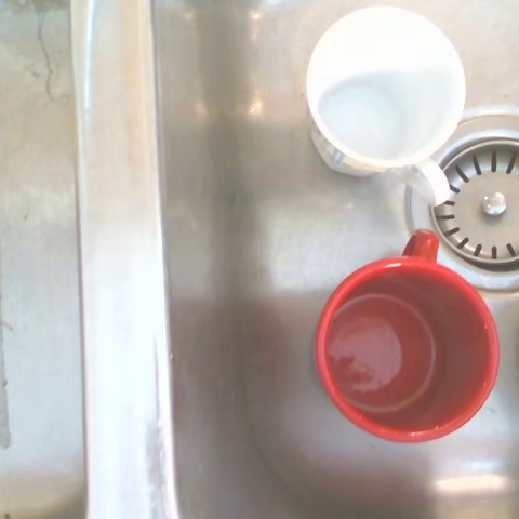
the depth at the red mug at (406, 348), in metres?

0.418 m

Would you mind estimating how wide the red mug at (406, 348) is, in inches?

3.7 in

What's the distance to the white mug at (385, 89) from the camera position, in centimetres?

41.1 cm

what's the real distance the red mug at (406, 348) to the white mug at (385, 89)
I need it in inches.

6.5 in

